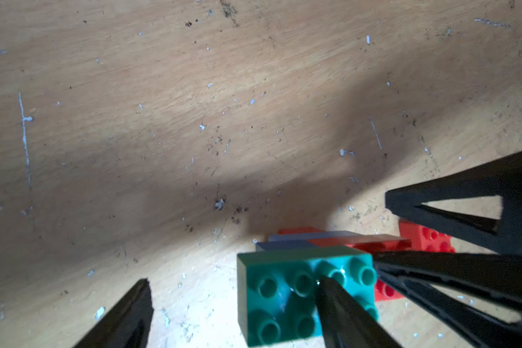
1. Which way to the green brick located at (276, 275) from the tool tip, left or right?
Right.
